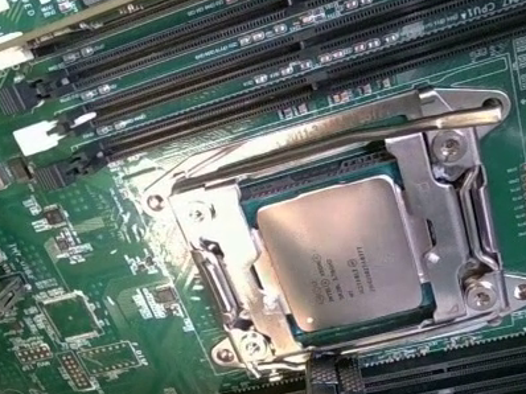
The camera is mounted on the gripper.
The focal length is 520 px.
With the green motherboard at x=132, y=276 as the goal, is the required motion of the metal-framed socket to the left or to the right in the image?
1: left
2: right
1: left

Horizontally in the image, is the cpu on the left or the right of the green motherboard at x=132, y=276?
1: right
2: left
1: right

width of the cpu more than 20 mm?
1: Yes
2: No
1: Yes

